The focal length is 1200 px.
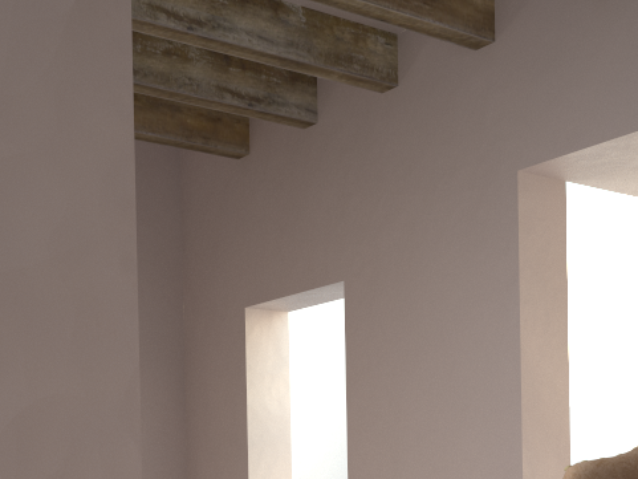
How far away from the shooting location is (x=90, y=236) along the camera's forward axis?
0.83m

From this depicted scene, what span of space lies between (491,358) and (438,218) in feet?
2.00

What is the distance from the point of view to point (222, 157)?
19.3ft

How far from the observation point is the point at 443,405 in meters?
4.38

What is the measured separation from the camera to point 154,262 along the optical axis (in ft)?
19.8

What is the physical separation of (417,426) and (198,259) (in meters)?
1.87

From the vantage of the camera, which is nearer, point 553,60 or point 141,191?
point 553,60

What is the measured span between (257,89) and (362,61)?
548 millimetres

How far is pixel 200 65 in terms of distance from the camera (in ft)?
16.3

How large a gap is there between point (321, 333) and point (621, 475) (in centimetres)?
719

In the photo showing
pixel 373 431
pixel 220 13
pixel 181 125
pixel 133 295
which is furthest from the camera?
pixel 181 125

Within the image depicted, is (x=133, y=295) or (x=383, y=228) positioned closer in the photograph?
(x=133, y=295)

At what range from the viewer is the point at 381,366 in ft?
15.5

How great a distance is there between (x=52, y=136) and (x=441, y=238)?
147 inches

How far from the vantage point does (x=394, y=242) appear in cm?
474

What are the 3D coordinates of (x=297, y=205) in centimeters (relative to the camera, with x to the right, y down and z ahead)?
(-9, -14, 532)

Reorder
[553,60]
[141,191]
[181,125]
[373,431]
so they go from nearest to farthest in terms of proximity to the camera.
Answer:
[553,60] → [373,431] → [181,125] → [141,191]

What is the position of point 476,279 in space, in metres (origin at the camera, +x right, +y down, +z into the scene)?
(0.56, 0.14, 4.32)

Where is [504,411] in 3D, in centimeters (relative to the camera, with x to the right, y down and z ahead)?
(64, 58, 411)

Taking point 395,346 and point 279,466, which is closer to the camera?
point 395,346

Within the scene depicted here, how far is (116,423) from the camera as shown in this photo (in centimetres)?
81

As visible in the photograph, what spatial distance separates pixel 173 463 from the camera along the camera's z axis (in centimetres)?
586
